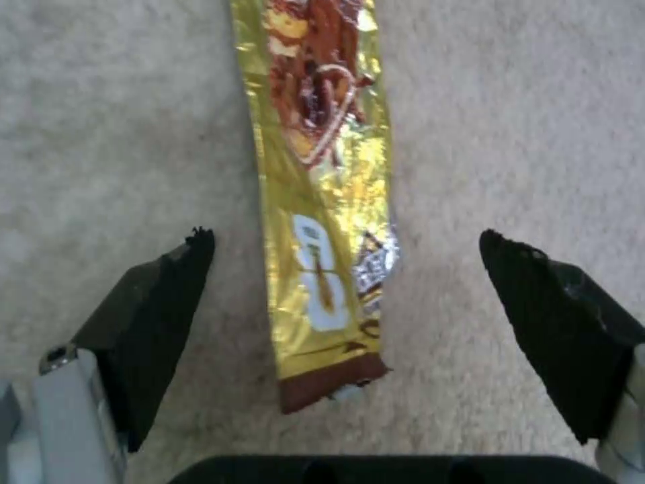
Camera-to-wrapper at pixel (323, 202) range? 12.7 cm
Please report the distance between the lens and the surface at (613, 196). 21.7 cm
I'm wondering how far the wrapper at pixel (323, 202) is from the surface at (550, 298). 7.7 cm
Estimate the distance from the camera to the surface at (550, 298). 9.2 cm
